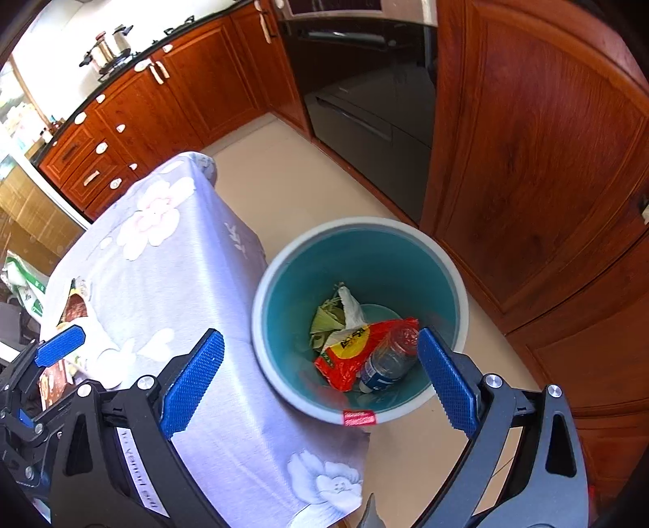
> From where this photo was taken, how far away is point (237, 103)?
42 in
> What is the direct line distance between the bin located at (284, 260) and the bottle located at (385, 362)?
9 in
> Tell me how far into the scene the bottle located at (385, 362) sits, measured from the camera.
14 in
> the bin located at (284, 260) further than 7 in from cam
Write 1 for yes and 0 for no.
1
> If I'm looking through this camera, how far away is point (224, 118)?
43 in
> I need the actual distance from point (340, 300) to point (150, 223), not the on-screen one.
13 in
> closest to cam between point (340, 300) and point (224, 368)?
point (224, 368)
